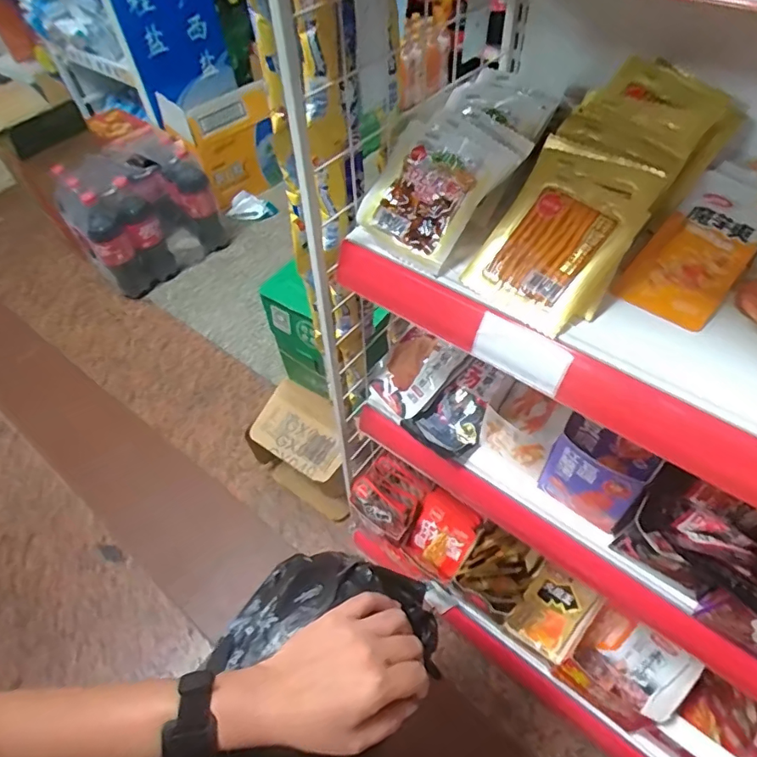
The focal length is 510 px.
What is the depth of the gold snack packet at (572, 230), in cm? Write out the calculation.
Edges: (608, 162), (519, 322)
Real span: about 14.0 cm
Span in the image = sqrt((608 - 519)^2 + (322 - 162)^2) = 183 px
Distance from the camera = focal length * real span / span in the image = 510 * 14.0 / 183 = 39.0 cm
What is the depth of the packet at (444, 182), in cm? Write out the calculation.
Edges: (480, 126), (384, 251)
Real span: about 13.4 cm
Span in the image = sqrt((480 - 384)^2 + (251 - 126)^2) = 158 px
Distance from the camera = focal length * real span / span in the image = 510 * 13.4 / 158 = 43.3 cm
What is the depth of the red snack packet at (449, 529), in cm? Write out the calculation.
Edges: (462, 502), (420, 566)
Real span: about 11.2 cm
Span in the image = sqrt((462 - 420)^2 + (566 - 502)^2) = 77 px
Distance from the camera = focal length * real span / span in the image = 510 * 11.2 / 77 = 74.2 cm
